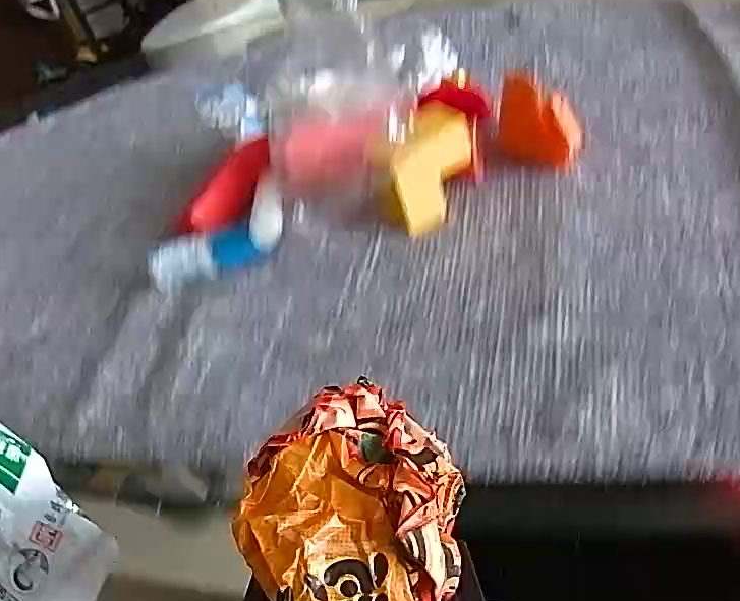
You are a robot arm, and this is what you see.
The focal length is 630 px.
> Report the depth difference of the surface at [213, 74] with respect to the surface at [250, 130]. Answer in cm. Reply in plain English.
In this image, the surface at [213, 74] is behind the surface at [250, 130] by roughly 16.8cm.
> Could you figure out which of the surface at [284, 227] and the surface at [306, 507] is farther away? Reply in plain English.
Of the surface at [284, 227] and the surface at [306, 507], the one sitting further away is the surface at [284, 227].
> Distance between the surface at [284, 227] and the surface at [658, 114] please
Answer in cm. Reply in plain English.
The estimated distance from the surface at [658, 114] to the surface at [284, 227] is 20.3cm.
> The surface at [230, 400] or the surface at [658, 114], farther from camera? Reply in plain English.
Of the surface at [230, 400] and the surface at [658, 114], the more remote from the camera is the surface at [658, 114].
> I'd like the distance from the camera to the surface at [139, 13]. Answer in cm. Reply in plain English.
Seen from the camera, the surface at [139, 13] lies at a depth of 199.1cm.
> How much is the distance from the surface at [306, 507] to the surface at [250, 130]? Answer in cm. Reply in plain English.
The distance separating the surface at [306, 507] and the surface at [250, 130] is roughly 27.1cm.
